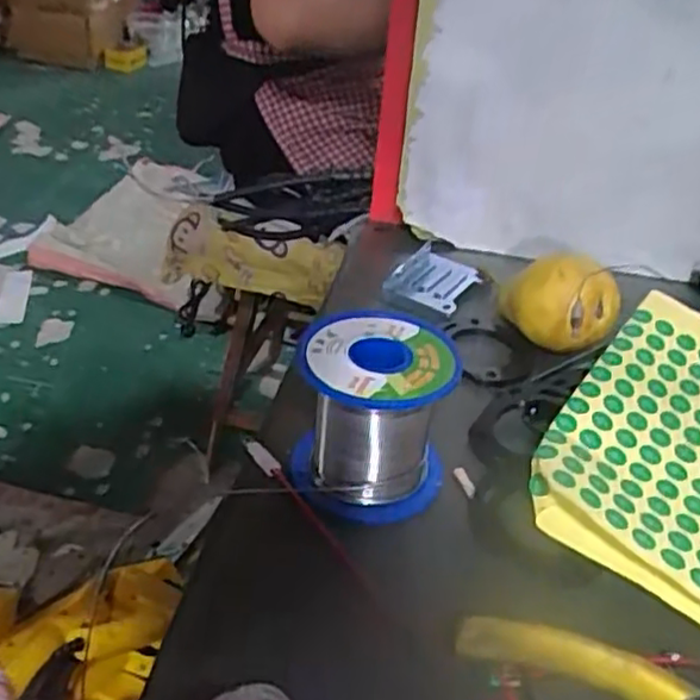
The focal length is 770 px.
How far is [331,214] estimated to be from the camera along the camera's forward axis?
57.4 cm

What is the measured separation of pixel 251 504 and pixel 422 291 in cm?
19.7

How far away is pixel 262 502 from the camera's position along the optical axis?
0.316 meters

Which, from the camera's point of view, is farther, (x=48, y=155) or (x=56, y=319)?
(x=48, y=155)

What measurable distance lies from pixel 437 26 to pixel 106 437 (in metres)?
1.185

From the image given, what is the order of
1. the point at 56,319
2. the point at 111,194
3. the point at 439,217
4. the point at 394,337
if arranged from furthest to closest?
the point at 111,194
the point at 56,319
the point at 439,217
the point at 394,337

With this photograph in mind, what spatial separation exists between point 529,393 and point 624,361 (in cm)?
4.8

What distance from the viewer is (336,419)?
0.304 m

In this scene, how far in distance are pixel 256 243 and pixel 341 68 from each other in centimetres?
25.7

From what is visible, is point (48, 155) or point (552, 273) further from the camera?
point (48, 155)

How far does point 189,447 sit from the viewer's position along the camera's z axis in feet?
4.707

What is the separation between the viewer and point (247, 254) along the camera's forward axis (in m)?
1.057

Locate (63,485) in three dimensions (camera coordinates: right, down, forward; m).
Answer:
(-0.497, 0.235, 1.337)

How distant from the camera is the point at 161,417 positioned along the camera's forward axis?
154.3 cm

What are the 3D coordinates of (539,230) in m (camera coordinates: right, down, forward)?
(0.128, -0.081, 0.516)

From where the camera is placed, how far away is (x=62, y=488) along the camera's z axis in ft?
4.379

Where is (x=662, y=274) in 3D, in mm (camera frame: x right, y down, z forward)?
(210, -51, 514)

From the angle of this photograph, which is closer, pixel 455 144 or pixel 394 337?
pixel 394 337

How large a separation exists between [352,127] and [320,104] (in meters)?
0.052

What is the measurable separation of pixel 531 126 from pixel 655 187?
0.092m

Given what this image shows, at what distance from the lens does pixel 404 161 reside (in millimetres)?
513

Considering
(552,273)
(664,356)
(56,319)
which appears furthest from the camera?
(56,319)

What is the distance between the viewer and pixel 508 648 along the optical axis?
0.255 metres
